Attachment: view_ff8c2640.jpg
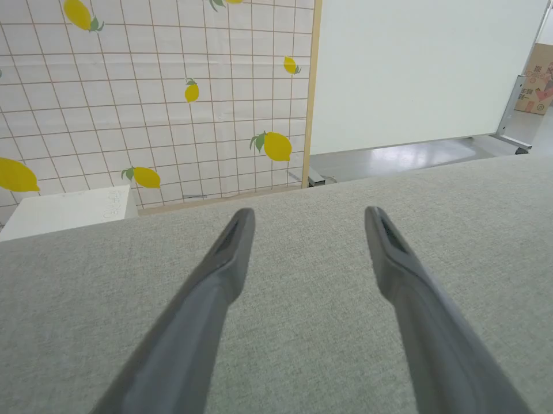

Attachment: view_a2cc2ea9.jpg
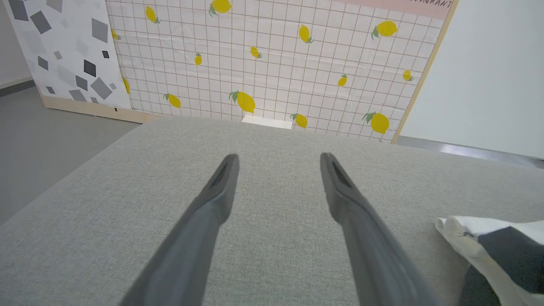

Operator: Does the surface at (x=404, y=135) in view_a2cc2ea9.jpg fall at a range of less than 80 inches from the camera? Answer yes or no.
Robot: Yes
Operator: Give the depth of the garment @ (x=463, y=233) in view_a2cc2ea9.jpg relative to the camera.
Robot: Depth: 7.5 inches.
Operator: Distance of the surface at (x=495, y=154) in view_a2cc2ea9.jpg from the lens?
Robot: Roughly 42.9 inches from the viewpoint.
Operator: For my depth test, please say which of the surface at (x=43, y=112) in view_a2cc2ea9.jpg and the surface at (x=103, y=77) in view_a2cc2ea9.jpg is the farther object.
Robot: The surface at (x=43, y=112) in view_a2cc2ea9.jpg sits farther back.
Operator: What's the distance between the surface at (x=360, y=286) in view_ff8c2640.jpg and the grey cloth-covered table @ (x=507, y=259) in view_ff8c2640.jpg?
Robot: Close to 4.6 inches.
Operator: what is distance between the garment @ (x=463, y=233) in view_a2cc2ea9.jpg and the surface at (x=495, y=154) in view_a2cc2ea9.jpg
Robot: I'd say 54.6 inches.
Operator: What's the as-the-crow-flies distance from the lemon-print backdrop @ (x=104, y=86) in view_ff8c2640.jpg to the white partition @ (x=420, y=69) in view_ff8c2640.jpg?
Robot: approx 40.4 inches
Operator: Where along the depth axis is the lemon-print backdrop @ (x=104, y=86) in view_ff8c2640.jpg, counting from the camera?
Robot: It's 22.9 inches away.
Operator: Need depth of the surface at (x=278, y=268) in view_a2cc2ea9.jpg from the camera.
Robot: Around 7.3 inches.
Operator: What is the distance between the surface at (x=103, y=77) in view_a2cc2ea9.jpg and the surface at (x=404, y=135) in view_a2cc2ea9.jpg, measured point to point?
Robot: ~60.7 inches
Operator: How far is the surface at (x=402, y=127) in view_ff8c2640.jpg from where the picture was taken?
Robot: Its depth is about 44.4 inches.
